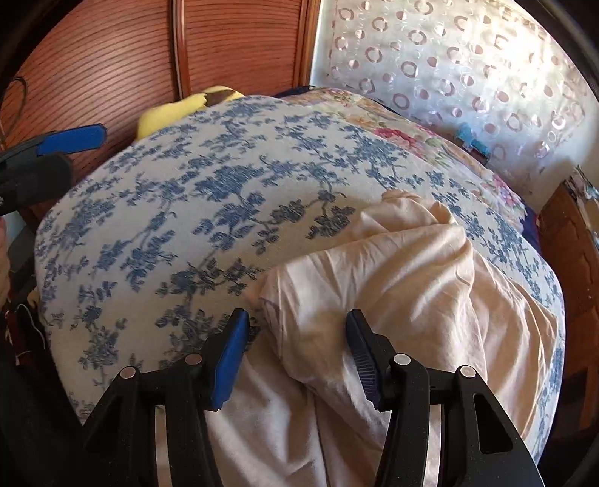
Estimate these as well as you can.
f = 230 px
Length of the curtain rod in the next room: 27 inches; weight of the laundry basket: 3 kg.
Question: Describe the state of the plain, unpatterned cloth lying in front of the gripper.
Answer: Crumpled and loosely bunched

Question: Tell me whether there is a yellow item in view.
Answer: Yes, there is a yellow item near the wooden panelling.

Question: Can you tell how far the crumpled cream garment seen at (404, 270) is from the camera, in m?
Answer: 0.115

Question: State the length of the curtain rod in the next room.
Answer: The curtain rod in the next room is 27 inches long.

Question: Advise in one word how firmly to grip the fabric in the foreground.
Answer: Gently

